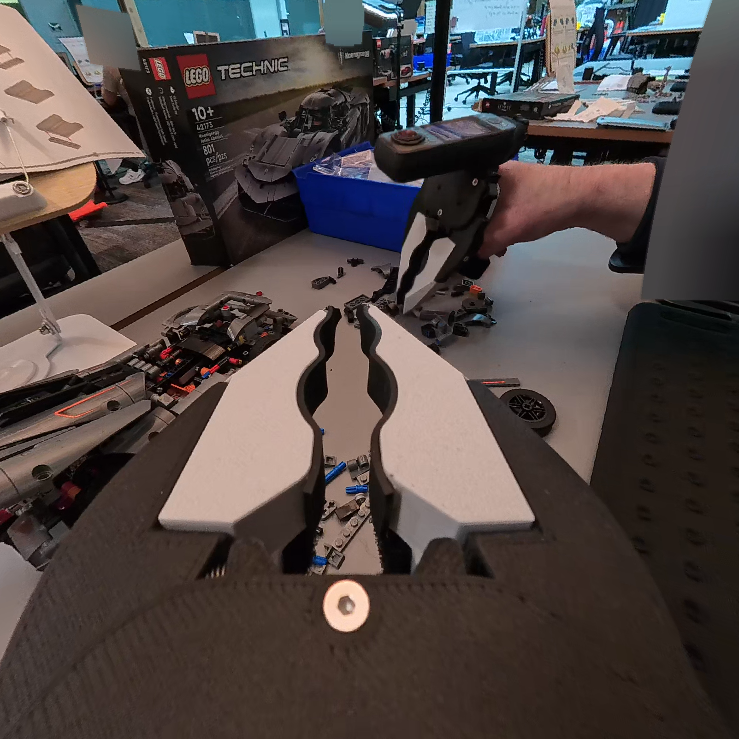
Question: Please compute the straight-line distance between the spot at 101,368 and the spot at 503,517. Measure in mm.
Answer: approx 310 millimeters

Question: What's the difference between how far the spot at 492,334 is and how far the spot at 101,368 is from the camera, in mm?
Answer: 128 millimeters behind.

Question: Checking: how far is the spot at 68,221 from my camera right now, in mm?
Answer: 1579 millimeters or so.

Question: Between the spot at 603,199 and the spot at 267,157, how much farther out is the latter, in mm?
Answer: 192 millimeters.

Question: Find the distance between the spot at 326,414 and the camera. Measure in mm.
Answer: Looks like 328 millimeters.

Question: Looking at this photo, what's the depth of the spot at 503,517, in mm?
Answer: About 67 millimeters.

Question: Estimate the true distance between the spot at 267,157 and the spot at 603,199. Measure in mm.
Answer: 434 millimeters or so.

